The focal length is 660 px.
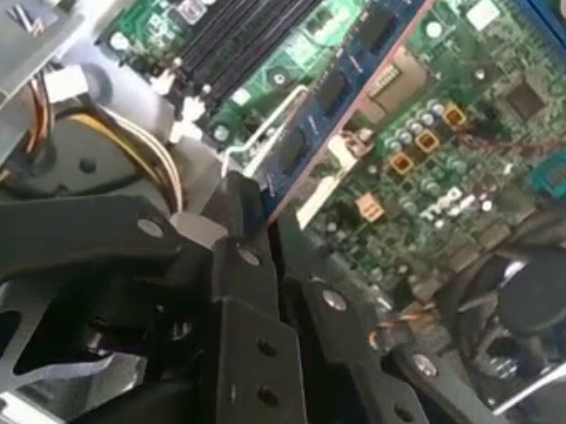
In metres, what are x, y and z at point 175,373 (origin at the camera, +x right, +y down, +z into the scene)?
(-0.017, 0.025, 0.099)

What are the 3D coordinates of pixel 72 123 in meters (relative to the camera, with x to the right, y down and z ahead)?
(-0.119, -0.050, 0.364)

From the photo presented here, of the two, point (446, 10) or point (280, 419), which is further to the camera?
point (446, 10)

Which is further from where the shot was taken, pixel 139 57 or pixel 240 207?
pixel 139 57

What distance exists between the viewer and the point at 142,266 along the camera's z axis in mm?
104

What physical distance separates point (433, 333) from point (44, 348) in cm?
30.3

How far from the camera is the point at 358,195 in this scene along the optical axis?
15.27 inches

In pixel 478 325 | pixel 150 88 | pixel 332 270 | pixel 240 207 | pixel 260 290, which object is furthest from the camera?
pixel 332 270

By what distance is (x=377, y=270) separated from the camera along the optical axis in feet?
1.345

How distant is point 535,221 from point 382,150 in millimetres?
88

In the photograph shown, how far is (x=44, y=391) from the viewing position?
0.846ft

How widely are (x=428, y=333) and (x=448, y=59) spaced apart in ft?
0.495

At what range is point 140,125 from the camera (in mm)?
367

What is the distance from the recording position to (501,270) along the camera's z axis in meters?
0.337

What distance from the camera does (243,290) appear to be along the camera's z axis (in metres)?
0.106

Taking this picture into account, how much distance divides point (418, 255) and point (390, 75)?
0.115 m

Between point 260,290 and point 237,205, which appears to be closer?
point 260,290

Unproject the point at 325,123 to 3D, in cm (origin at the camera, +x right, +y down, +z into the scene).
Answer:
(0.9, -1.9, 14.3)

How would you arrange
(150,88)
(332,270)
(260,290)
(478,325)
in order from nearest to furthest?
(260,290), (478,325), (150,88), (332,270)

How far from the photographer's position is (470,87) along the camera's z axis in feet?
1.193

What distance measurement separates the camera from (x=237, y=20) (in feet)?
1.088

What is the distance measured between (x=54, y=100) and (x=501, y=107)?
0.237 metres

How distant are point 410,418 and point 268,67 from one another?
0.281m
